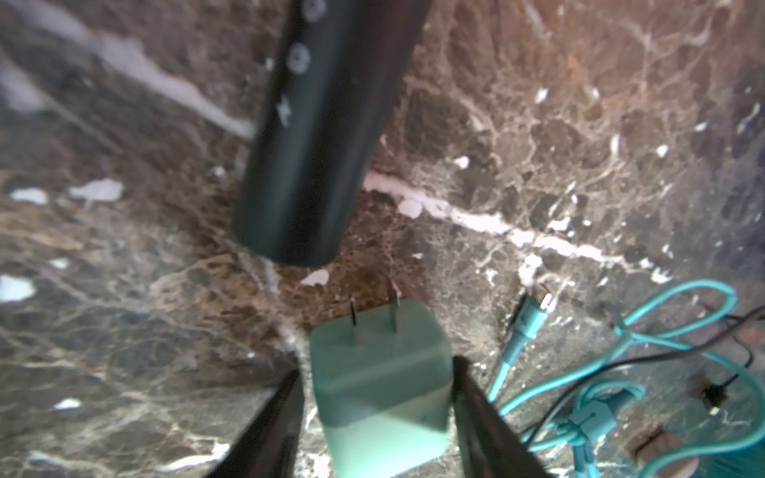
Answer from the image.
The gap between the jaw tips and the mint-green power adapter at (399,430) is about 1.8 cm.
